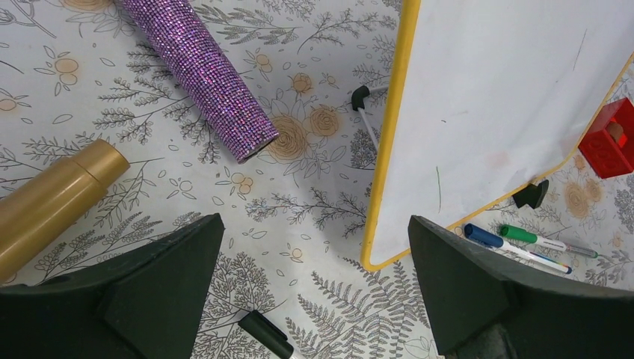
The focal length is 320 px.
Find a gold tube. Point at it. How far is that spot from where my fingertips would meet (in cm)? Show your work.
Where the fingertips would meet: pixel (313, 223), depth ≈ 14.9 cm
Gold tube: pixel (52, 202), depth ≈ 17.2 cm
Ahead = object depth - fingertip depth = 17.2 - 14.9 = 2.3 cm
Right of the fingertips ≈ -14.2 cm
Down from the fingertips ≈ -0.8 cm
Distance = √(ahead² + right² + down²) = √(2.3² + (-14.2)² + (-0.8)²) = 14.4 cm
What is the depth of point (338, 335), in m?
0.240
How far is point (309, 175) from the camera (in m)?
0.264
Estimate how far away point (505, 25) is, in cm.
16.5
